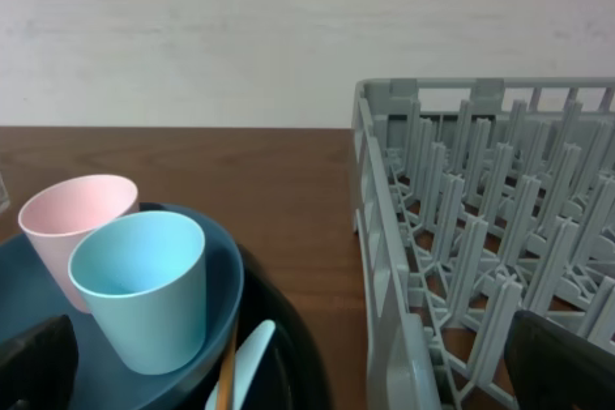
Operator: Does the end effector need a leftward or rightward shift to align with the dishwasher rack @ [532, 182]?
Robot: Right.
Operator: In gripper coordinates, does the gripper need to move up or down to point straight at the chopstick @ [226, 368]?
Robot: Down.
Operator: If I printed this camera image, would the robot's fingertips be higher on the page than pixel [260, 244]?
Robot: No.
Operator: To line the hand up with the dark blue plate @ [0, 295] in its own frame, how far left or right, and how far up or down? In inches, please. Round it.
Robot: Left: 8 in, down: 5 in.
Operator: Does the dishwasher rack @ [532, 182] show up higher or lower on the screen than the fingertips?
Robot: Higher.
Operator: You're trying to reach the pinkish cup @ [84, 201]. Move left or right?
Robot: Left.
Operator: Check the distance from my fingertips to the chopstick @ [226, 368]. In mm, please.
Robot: 170 mm.
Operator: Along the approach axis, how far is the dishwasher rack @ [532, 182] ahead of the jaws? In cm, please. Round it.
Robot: 20 cm.
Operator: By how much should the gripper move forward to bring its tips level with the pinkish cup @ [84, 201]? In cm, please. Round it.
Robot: 20 cm.
